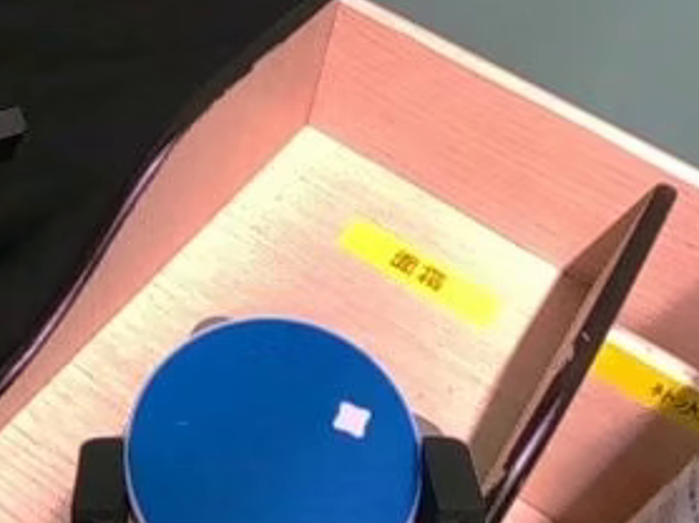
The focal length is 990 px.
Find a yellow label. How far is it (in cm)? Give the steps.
Location: (411, 265)
Edge pixels: (344, 230), (496, 313)
Span in the image = sqrt((496 - 344)^2 + (313 - 230)^2) = 173 px
Real span ≈ 5.0 cm
Depth = focal length * real span / span in the image = 990 * 5.0 / 173 = 28.6 cm
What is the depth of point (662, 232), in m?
0.27
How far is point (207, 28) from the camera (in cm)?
49.3
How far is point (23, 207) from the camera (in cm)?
40.0
